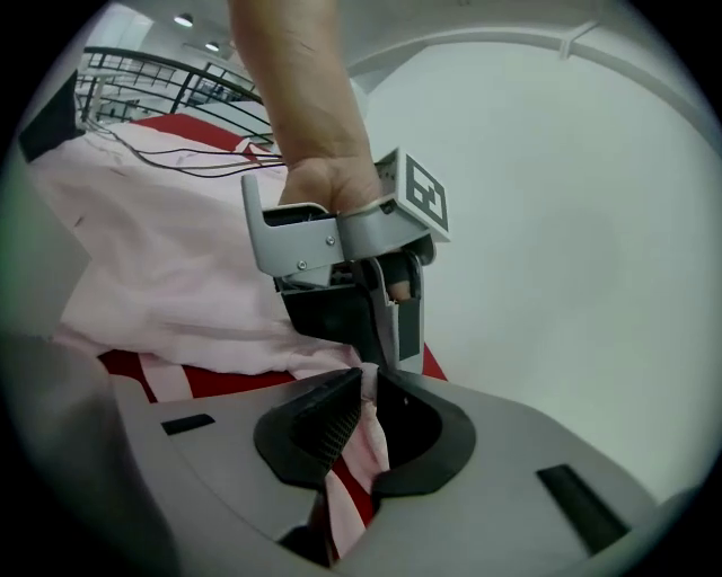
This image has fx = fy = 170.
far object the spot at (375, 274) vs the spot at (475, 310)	the spot at (475, 310)
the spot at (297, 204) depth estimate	10.6 cm
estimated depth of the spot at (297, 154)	11.2 cm
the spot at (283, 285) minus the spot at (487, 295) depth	-19.4 cm
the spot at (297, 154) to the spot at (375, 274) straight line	11.6 cm
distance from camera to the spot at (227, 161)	27.8 cm
